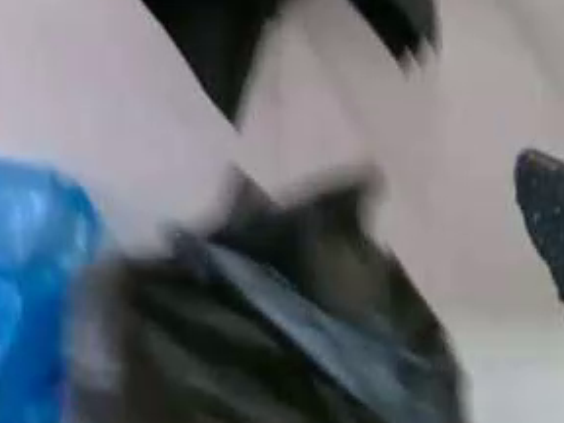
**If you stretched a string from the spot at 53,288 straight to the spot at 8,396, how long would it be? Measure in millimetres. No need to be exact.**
107 millimetres

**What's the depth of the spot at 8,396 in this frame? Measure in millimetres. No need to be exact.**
713 millimetres

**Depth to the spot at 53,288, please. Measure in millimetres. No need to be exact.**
727 millimetres

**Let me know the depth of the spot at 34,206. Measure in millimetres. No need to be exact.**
722 millimetres

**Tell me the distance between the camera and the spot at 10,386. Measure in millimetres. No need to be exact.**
713 millimetres

